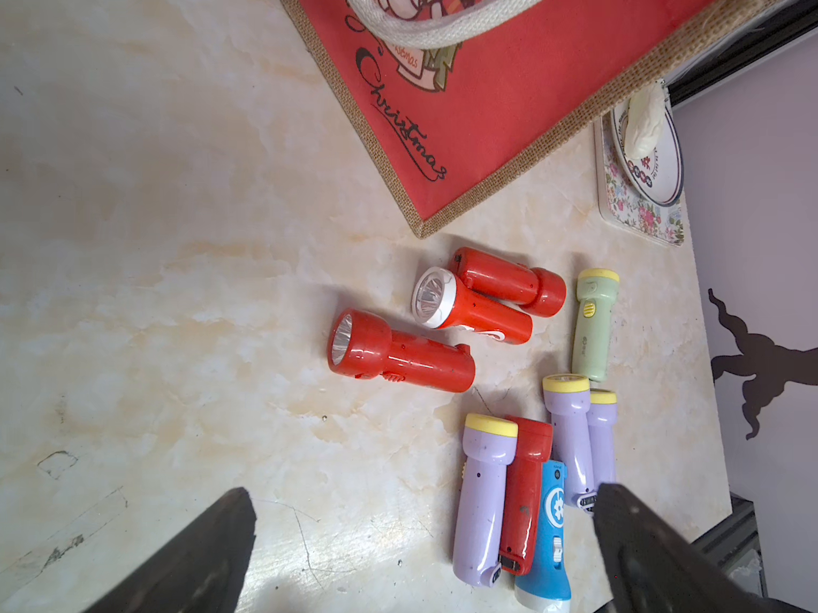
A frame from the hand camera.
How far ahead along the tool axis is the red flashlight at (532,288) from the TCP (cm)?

26.2

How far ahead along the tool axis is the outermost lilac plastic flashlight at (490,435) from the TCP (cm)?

15.8

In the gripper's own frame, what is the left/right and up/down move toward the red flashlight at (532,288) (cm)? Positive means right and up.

[+11.0, -5.6]

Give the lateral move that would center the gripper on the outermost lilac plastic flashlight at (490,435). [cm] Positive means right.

+5.7

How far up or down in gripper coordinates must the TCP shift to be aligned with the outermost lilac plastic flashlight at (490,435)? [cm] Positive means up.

-13.5

